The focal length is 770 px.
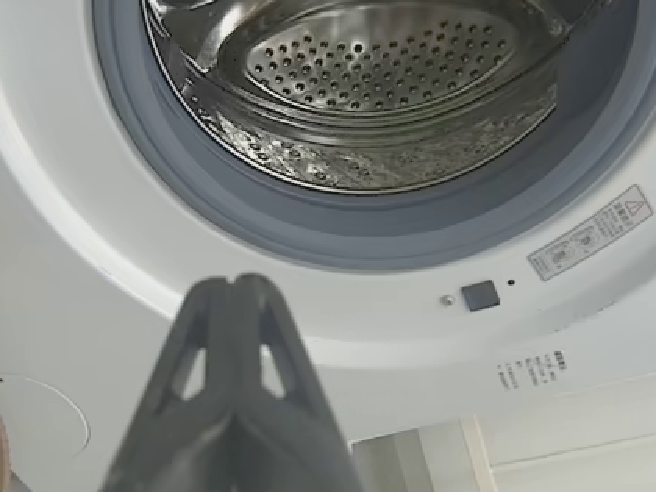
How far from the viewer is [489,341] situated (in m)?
0.568

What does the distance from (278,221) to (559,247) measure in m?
0.190

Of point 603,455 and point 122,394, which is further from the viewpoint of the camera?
point 603,455

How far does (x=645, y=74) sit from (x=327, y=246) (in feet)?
0.733

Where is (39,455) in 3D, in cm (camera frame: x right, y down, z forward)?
(-26.0, 19.0, 66.6)

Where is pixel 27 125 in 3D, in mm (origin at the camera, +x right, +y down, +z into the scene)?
(-198, -79, 489)

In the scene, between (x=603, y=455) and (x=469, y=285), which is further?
(x=603, y=455)

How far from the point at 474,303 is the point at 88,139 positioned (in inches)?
11.50

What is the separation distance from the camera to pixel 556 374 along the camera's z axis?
57.1cm

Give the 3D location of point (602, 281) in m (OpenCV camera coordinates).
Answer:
(0.184, 0.025, 0.542)

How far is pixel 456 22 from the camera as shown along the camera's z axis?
2.740 feet

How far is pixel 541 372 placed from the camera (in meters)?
0.570

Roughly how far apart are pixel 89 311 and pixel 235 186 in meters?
0.148

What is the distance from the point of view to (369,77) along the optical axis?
2.849 ft

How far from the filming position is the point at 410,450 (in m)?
2.029

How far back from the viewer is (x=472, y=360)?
0.567 metres

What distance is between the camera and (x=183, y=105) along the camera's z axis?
1.630ft

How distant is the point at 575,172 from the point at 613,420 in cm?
163.7

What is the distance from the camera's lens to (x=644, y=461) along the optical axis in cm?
193.5

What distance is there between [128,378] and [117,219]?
0.141 metres

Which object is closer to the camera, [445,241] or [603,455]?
[445,241]
